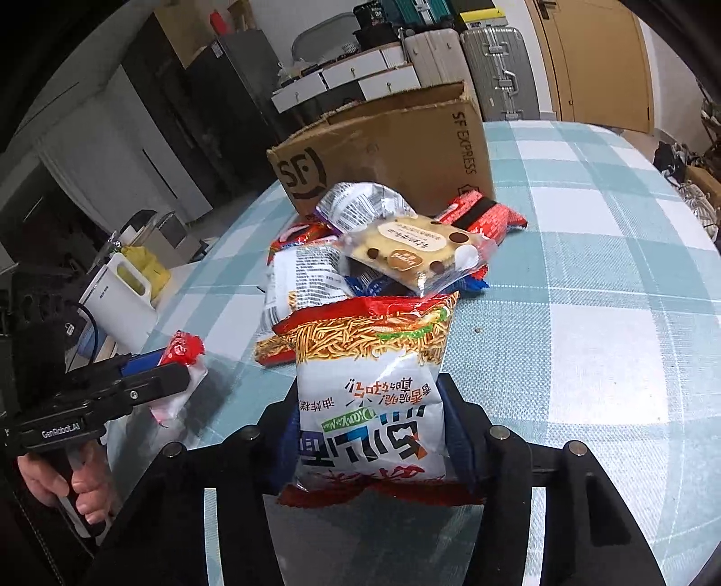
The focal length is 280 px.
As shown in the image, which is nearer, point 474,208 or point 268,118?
point 474,208

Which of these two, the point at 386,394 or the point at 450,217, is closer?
the point at 386,394

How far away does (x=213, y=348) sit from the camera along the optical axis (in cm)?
26.2

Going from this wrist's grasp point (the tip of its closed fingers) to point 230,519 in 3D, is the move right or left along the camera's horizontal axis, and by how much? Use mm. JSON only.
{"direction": "left", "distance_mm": 33}

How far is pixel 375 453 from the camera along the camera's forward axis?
9.0cm

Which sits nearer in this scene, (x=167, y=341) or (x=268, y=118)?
(x=167, y=341)

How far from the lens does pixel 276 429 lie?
7.9 cm

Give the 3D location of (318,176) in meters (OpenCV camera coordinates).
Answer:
(-0.055, -0.138, 0.254)

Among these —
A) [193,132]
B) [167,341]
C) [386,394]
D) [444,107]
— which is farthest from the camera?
[193,132]

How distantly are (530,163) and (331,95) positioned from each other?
2089 millimetres

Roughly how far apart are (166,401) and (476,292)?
0.788 feet

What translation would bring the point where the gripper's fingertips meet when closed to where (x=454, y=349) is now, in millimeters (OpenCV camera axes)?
(50, -14, 36)

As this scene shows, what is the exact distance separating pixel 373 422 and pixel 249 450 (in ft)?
0.149

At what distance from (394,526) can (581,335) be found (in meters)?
0.154

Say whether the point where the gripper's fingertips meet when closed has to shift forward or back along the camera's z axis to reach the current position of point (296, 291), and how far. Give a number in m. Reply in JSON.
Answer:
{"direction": "forward", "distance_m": 0.057}

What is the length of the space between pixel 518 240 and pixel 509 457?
0.189 m

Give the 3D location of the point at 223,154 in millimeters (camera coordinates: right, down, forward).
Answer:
(-1458, -1533, 2077)

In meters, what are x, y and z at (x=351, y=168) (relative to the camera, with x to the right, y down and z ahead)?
(-0.021, -0.136, 0.236)

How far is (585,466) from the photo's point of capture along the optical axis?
0.175ft

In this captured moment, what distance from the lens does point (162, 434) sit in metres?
0.209

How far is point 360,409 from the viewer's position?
9.5 cm

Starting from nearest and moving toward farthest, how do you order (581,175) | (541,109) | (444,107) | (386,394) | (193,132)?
1. (386,394)
2. (444,107)
3. (581,175)
4. (541,109)
5. (193,132)

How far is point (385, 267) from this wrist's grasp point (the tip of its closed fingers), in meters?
0.067

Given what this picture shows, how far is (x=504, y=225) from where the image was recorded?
0.627ft

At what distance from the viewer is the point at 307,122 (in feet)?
6.138

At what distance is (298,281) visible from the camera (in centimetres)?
18.9

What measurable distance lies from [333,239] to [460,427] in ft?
0.599
